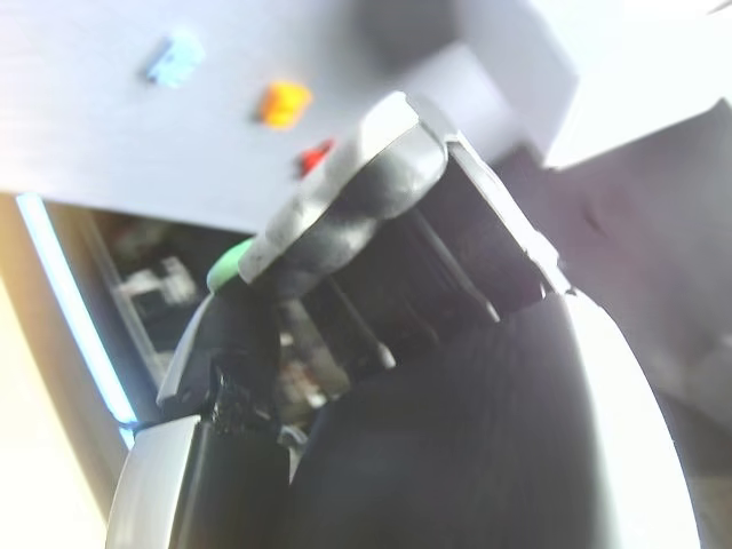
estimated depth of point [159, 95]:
267 mm.
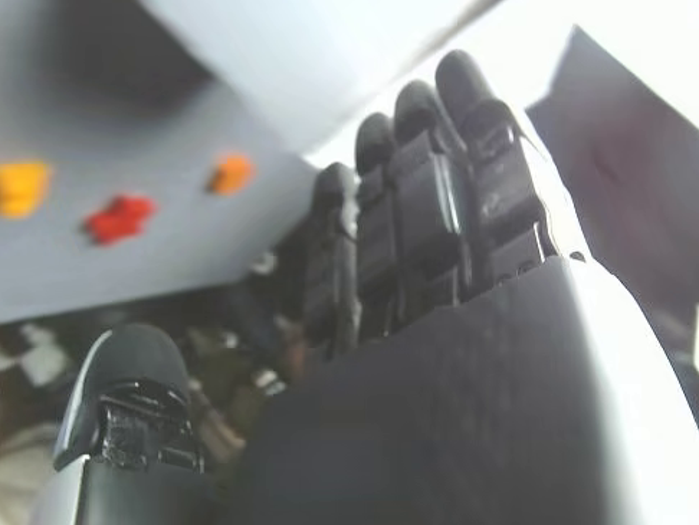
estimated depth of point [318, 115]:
190 mm.
